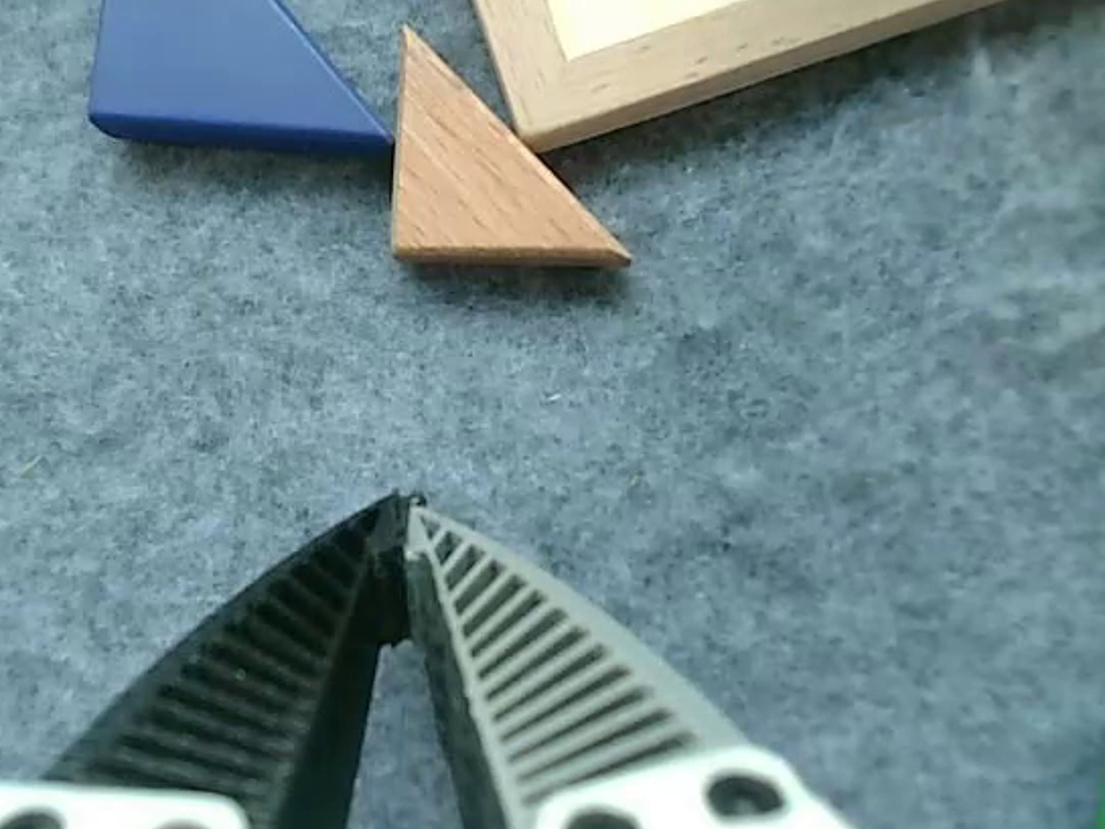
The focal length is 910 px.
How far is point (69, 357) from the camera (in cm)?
14.5
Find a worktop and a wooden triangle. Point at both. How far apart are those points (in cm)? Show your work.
Worktop: pixel (53, 367), depth ≈ 14.6 cm
Wooden triangle: pixel (477, 185), depth ≈ 13.0 cm
Difference in the image plane ≈ 7.2 cm
Depth difference = 14.6 − 13.0 = 1.6 cm
Straight-line distance = √(difference in the image plane² + depth difference²) = √(7.2² + 1.6²) = 7.4 cm
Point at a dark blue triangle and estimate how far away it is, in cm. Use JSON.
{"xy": [211, 47], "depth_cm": 13.7}
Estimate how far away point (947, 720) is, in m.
0.125
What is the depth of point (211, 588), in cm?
14.0
